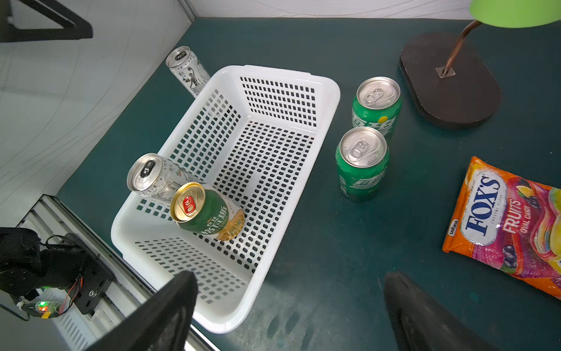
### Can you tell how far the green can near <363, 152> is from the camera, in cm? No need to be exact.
25

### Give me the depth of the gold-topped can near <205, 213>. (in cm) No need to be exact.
27

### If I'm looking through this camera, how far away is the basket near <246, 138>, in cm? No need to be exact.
45

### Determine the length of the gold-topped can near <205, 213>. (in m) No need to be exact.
0.12

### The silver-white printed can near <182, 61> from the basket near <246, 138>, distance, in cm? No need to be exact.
19

